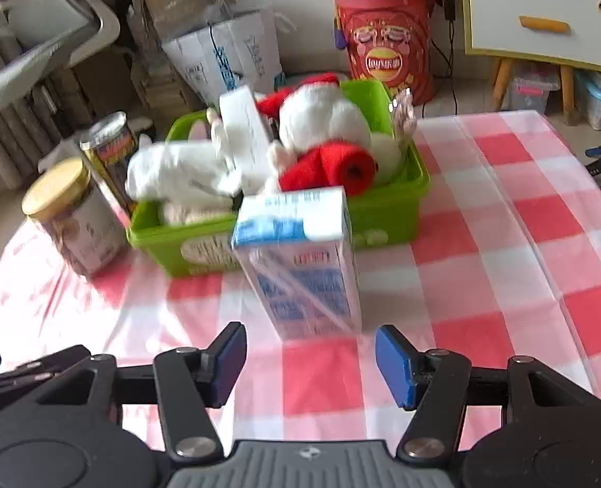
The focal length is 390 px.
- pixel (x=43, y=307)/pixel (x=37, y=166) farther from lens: Pixel (x=37, y=166)
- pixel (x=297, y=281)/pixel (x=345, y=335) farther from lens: Pixel (x=345, y=335)
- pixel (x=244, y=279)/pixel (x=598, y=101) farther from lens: Pixel (x=598, y=101)
